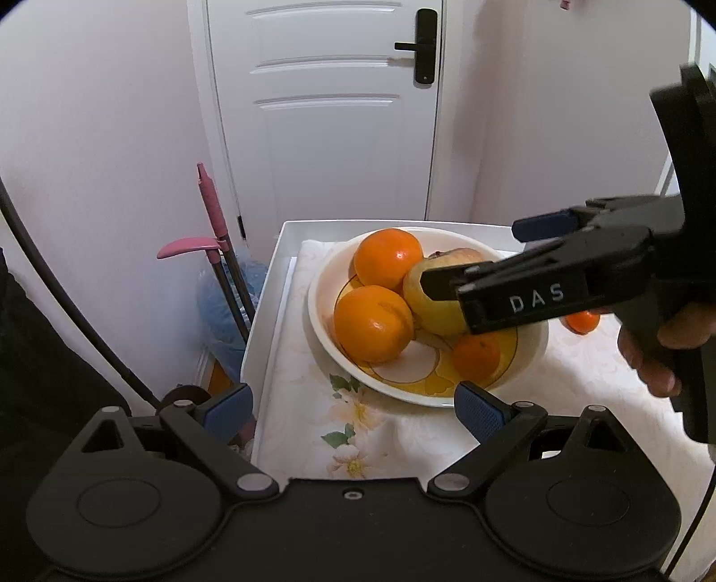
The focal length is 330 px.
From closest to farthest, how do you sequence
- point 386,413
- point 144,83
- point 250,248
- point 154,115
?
point 386,413 < point 144,83 < point 154,115 < point 250,248

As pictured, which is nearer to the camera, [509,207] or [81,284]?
[81,284]

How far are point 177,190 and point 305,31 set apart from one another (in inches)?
25.78

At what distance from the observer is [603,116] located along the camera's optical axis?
0.425 meters

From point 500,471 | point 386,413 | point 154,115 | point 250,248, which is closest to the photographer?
point 500,471

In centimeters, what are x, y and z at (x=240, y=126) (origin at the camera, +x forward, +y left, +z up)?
(101.2, 40.4, 65.3)

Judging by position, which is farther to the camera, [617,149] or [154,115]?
[154,115]

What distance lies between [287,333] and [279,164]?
105.2 centimetres

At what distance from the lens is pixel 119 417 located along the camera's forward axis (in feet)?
0.253

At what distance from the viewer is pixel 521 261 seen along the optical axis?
0.128 metres

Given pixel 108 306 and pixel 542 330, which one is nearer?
pixel 542 330

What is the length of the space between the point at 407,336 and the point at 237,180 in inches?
46.19

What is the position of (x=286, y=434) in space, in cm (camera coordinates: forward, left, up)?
(21.1, 4.6, -8.3)

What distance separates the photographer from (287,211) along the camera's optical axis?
128.2 cm

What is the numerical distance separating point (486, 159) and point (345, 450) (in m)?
1.179

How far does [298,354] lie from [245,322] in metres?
0.447

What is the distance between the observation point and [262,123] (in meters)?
1.013

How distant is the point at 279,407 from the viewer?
223 mm

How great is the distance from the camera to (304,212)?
1.291 meters

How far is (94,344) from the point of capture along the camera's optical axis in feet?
1.074

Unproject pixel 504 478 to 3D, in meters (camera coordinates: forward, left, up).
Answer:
(0.058, -0.031, -0.035)

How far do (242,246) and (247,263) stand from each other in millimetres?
563

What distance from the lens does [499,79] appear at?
83.0 cm
